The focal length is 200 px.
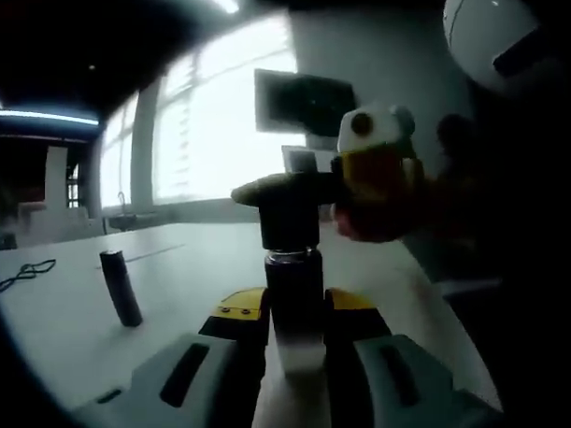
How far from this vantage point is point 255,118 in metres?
0.871

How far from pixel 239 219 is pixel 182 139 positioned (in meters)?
1.038

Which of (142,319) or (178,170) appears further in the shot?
(178,170)

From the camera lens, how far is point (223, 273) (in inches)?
12.57

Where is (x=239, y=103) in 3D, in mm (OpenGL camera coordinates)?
(-385, 917, -1433)

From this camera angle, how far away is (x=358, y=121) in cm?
17.4

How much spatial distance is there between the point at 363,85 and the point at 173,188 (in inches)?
75.08

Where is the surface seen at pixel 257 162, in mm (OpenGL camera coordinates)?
(-207, 380, -1413)

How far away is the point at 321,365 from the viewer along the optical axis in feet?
0.327

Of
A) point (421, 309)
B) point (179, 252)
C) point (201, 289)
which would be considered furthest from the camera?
point (179, 252)

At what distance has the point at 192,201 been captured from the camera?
5.493 feet

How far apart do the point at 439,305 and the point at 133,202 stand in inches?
117.24

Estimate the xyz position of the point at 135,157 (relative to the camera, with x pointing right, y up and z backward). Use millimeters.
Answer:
(-2037, 738, -2041)

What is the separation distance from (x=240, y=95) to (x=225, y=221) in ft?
3.488

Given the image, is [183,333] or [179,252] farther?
[179,252]

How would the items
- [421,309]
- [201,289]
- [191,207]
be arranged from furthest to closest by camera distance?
[191,207], [201,289], [421,309]

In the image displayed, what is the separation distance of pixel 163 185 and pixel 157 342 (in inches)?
83.37

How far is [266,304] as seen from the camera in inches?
3.99

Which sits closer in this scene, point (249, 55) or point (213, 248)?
point (213, 248)

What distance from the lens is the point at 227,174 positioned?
4.969 ft

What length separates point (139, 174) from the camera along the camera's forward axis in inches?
78.95

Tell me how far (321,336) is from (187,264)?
0.349 metres

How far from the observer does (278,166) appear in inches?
53.45
